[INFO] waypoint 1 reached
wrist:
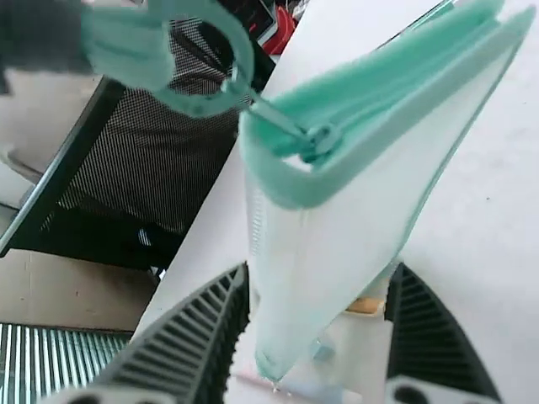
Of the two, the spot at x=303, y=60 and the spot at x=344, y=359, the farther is the spot at x=303, y=60.
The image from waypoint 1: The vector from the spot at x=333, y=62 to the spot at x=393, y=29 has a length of 2.8 inches.
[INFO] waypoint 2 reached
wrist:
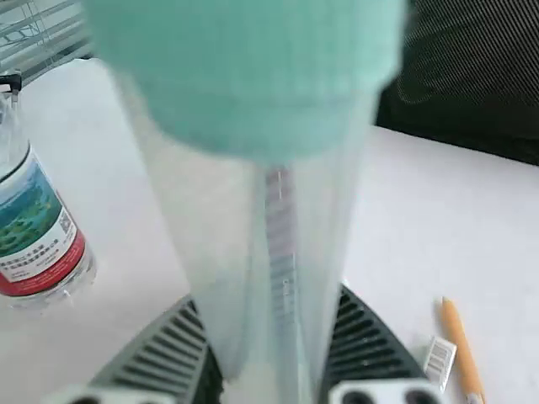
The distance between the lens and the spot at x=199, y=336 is 3.8 inches.
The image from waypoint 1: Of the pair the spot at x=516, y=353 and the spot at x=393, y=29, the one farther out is the spot at x=393, y=29.
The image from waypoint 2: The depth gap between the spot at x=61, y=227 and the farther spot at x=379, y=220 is 4.0 inches.
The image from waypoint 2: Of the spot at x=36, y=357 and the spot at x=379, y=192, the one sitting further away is the spot at x=379, y=192.
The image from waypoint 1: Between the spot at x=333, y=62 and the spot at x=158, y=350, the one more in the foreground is the spot at x=158, y=350.
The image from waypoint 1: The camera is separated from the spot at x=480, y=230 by 9.6 inches.
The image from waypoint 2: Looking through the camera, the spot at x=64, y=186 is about 14.7 inches away.
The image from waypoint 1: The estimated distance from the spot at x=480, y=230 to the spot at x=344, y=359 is 5.3 inches.
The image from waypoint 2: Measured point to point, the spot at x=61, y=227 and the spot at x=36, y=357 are 3.5 inches apart.
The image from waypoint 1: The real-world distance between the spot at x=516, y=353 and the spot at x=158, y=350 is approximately 8.1 inches.
